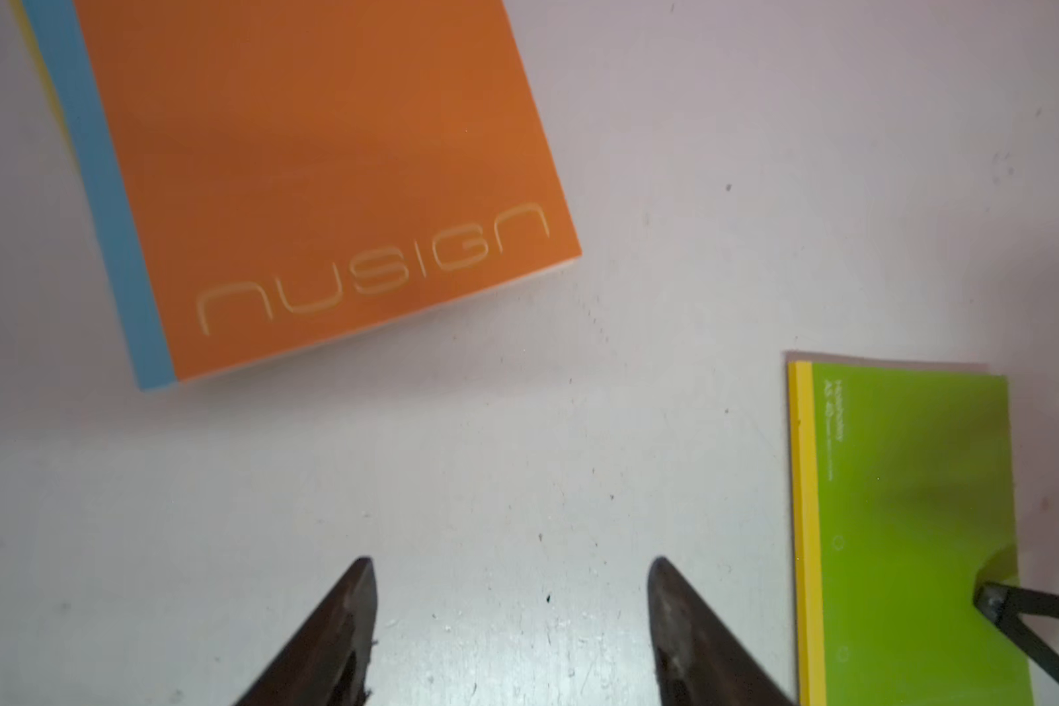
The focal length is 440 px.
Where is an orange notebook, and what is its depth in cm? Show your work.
Pixel: (316, 148)
Edge pixels: (79, 169), (511, 32)
Apparent span = √((511 - 79)² + (169 - 32)²) = 453 px
Physical span ≈ 15.1 cm
Distance from the camera = focal length · physical span / apparent span = 440 · 15.1 / 453 = 14.7 cm
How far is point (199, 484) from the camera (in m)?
0.16
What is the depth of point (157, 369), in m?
0.13
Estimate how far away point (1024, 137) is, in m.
0.29
